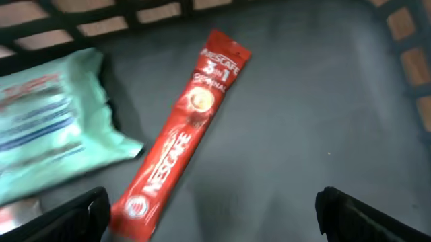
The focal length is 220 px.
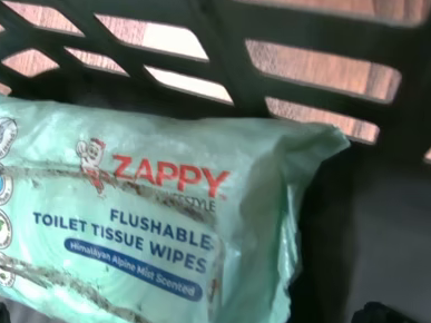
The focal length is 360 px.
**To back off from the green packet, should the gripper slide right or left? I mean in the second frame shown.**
right

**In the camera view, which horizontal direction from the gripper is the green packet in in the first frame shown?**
left

